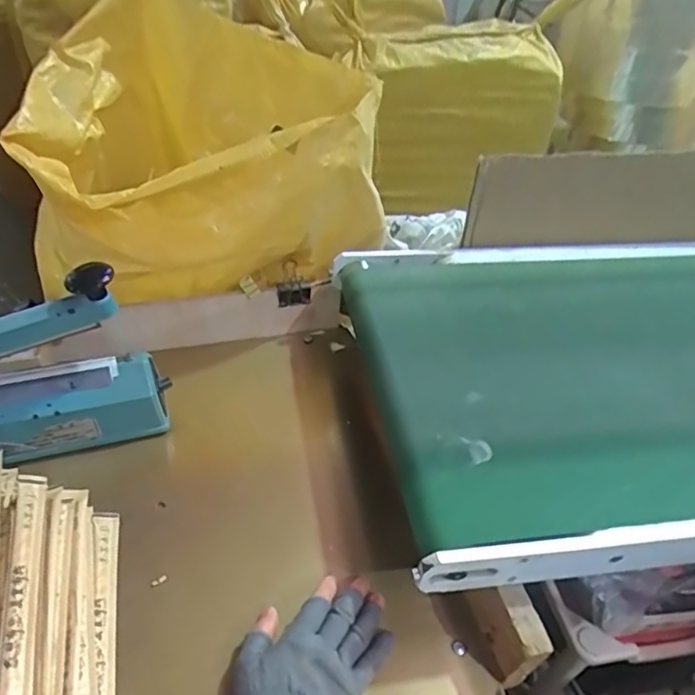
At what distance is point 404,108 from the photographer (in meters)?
1.133

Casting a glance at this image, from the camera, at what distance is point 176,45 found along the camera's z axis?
0.725m

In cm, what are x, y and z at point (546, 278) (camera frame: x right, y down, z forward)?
(23.0, -7.8, 70.5)

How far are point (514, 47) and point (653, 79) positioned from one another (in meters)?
0.412

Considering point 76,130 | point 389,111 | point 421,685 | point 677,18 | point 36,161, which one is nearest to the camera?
point 421,685

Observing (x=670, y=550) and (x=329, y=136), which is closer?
(x=670, y=550)

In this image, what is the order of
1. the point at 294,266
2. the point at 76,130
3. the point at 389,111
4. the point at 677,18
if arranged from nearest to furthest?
the point at 76,130, the point at 294,266, the point at 389,111, the point at 677,18

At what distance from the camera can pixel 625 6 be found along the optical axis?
1.246m

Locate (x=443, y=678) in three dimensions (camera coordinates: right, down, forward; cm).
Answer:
(8.1, 28.0, 47.0)

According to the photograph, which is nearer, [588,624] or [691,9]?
[588,624]

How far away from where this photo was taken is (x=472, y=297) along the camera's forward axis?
67.6 cm

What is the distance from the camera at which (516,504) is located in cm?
47.2

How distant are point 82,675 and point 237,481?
0.234 m

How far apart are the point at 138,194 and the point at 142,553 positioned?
35.2 centimetres

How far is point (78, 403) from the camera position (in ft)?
1.924

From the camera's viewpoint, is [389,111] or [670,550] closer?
[670,550]

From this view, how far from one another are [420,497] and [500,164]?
41.6cm

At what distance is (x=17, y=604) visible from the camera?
437 mm

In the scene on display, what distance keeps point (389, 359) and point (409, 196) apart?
0.822 m

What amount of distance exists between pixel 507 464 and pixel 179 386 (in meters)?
0.384

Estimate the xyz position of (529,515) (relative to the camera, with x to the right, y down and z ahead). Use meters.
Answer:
(0.145, 0.135, 0.465)

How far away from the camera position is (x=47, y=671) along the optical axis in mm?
413

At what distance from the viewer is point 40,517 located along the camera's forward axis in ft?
1.653
